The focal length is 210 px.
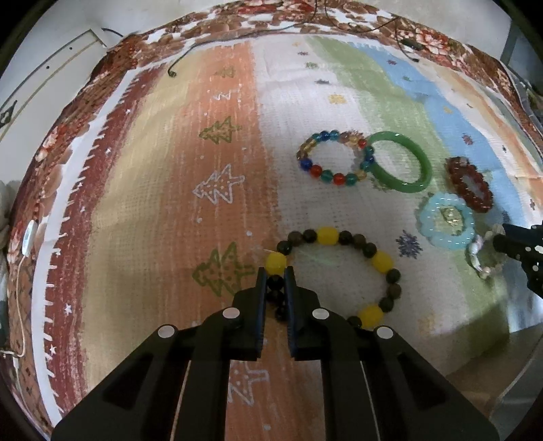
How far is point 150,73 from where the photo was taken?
0.290 meters

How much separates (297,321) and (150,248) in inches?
4.72

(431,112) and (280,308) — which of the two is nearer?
(280,308)

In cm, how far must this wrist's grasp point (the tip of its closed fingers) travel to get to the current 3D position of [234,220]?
4.8

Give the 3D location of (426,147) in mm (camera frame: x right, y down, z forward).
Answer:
(168, -85, 173)

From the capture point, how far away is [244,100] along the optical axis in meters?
0.206

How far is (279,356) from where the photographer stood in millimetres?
102

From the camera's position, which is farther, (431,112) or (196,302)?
(431,112)

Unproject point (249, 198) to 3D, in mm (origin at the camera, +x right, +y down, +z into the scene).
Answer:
(-18, -18, 150)

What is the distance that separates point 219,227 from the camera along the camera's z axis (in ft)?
0.461

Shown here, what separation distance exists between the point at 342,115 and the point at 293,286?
18.2 centimetres

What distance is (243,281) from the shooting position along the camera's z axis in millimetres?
124

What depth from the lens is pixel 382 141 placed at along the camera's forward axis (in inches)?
6.86

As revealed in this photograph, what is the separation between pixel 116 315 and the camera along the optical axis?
0.112 metres

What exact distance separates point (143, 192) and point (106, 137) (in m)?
0.168

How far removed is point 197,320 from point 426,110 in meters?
0.352

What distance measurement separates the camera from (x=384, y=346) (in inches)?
2.16

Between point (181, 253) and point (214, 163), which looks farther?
point (214, 163)

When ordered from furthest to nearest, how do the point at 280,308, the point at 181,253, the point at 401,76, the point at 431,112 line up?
the point at 401,76, the point at 431,112, the point at 181,253, the point at 280,308

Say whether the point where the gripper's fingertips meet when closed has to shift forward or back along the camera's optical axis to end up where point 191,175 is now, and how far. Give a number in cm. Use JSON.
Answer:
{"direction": "forward", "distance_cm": 3.2}

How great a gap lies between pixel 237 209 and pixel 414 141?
0.199 metres

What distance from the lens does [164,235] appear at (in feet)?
0.458

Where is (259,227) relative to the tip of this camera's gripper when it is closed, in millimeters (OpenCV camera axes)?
(-10, -32, 9)

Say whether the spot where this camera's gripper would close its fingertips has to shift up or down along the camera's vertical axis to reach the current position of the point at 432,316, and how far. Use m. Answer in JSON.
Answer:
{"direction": "down", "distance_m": 0.030}

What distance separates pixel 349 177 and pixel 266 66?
0.766 ft

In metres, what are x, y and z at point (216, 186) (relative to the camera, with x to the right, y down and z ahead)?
(-0.045, -0.029, 0.155)

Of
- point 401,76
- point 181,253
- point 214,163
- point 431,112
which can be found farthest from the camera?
point 401,76
